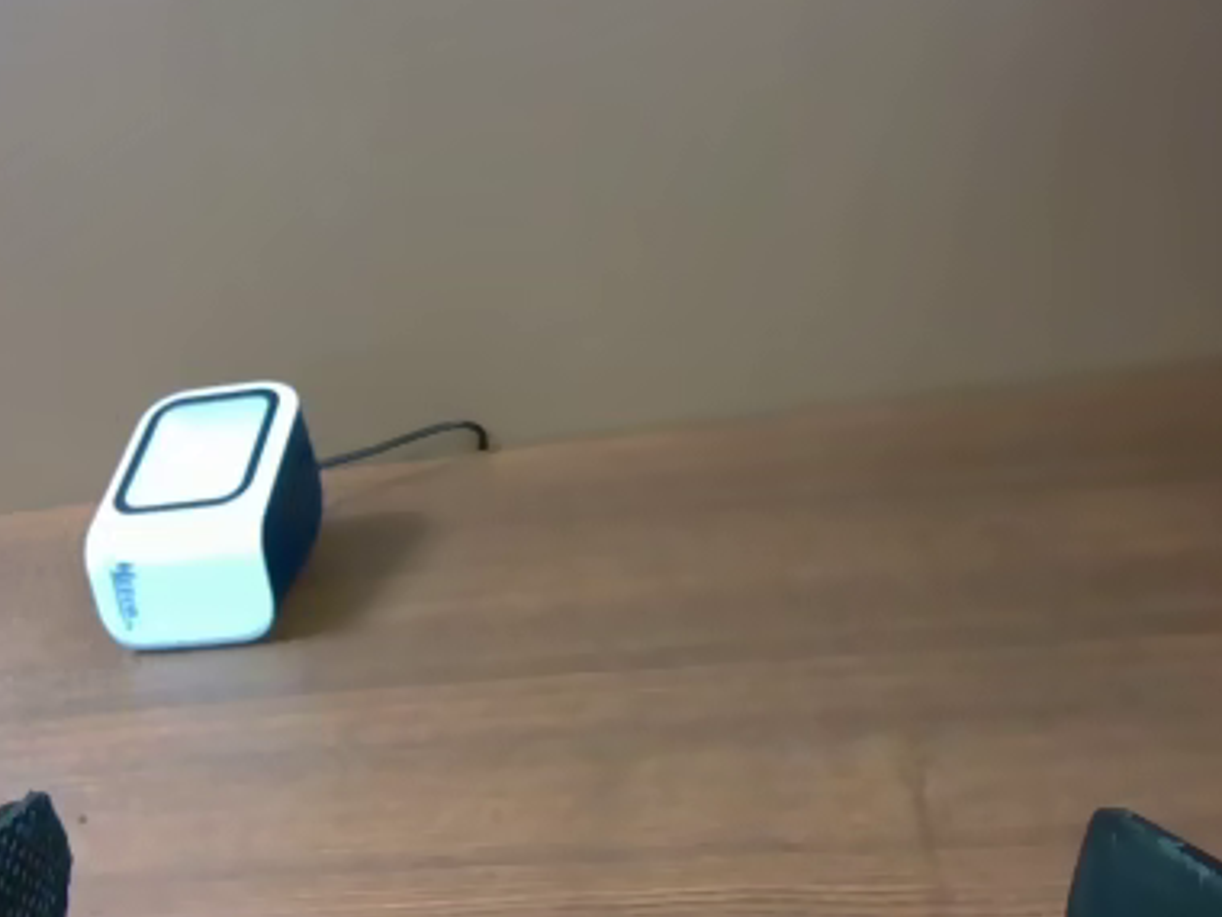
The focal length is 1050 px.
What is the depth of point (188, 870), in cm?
36.1
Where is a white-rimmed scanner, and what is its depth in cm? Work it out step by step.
Location: (210, 509)
Edge pixels: (94, 516), (319, 516)
Span in the image = 319 - 94 = 225 px
Physical span ~ 10.6 cm
Depth = focal length * physical span / span in the image = 1050 * 10.6 / 225 = 49.5 cm
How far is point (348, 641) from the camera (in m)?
0.48
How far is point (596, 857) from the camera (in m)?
0.34
